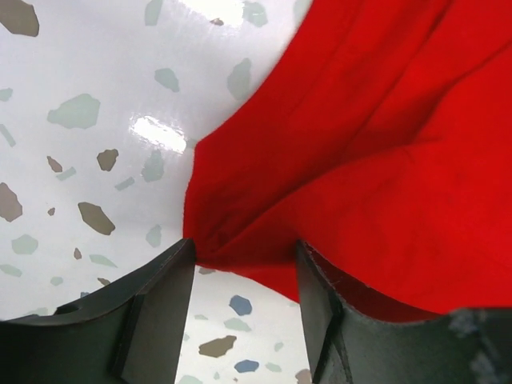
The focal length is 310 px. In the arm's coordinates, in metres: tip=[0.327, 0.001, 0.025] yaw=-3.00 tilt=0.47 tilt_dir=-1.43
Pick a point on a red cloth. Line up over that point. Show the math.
Red cloth: at (369, 152)
Spot straight below the gripper: (244, 243)
Error right in the image ≈ 0.056 m
Error up in the image ≈ 0.044 m
Image right, in the arm's axes = (cos(yaw), sin(yaw)) = (cos(-3.00), sin(-3.00)) = (-0.990, -0.141)
Image up, in the arm's axes = (-sin(yaw), cos(yaw)) = (0.141, -0.990)
Move = error right × image right + error up × image up = 0.056 × (-0.990, -0.141) + 0.044 × (0.141, -0.990) = (-0.049, -0.051) m
Goal = tip + move = (0.327, 0.001) + (-0.049, -0.051) = (0.278, -0.050) m
Length of the move = √((-0.049)² + (-0.051)²) = 0.071 m
Already lined up (within 0.02 m)? 0.071 ≥ 0.02, so no
